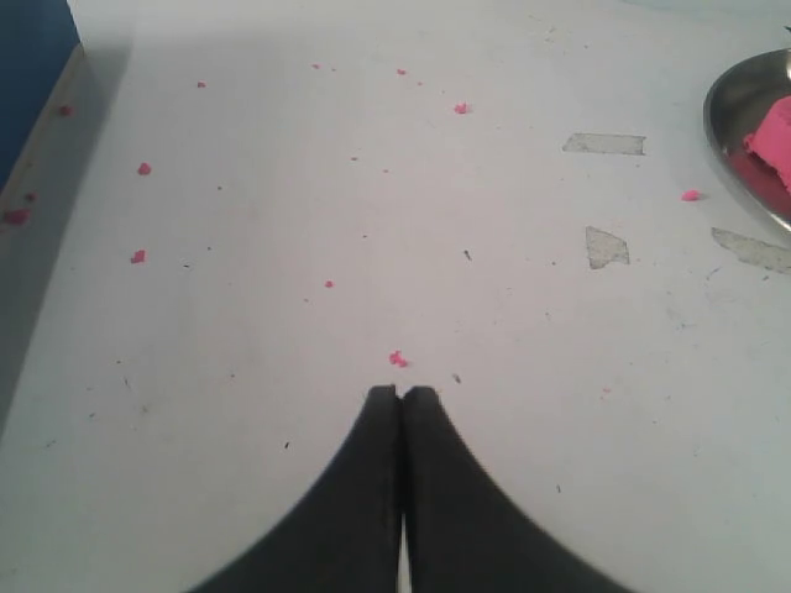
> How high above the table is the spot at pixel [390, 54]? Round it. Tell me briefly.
Relative to the table, the height of the spot at pixel [390, 54] is 0 inches.
